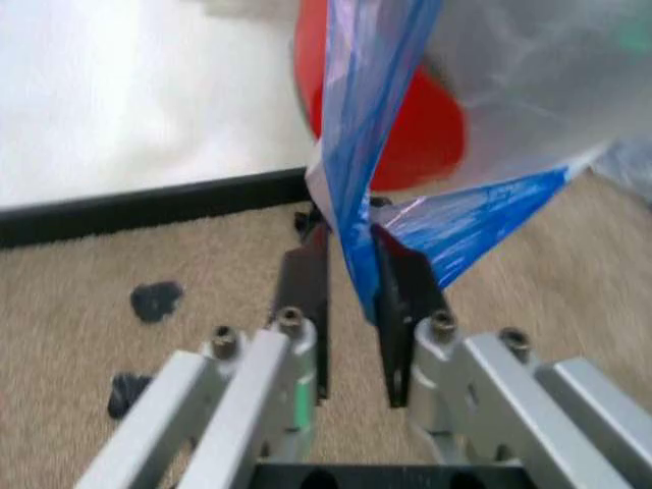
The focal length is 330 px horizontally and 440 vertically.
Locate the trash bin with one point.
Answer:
(408,132)

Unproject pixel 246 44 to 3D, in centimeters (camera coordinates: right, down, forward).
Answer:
(-9.4, -18.0, 38.8)

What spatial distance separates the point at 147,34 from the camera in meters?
0.348

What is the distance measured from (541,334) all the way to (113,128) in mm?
606

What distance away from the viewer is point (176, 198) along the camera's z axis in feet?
1.548

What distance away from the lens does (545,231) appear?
592mm

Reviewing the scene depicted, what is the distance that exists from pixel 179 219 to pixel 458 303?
42.4cm

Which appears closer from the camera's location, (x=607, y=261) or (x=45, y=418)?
(x=45, y=418)

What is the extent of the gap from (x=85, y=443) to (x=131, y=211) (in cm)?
22.8

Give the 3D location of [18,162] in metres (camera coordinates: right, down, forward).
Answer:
(-0.354, -0.074, 0.375)

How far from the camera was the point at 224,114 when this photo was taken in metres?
0.428

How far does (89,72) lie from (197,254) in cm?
20.5

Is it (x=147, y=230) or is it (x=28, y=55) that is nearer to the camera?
(x=28, y=55)

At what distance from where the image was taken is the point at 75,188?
0.415 metres

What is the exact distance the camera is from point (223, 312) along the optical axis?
0.435 metres

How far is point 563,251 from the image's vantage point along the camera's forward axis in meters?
0.573

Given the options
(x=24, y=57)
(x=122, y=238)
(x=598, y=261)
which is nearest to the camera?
(x=24, y=57)

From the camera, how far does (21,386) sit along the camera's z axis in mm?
346
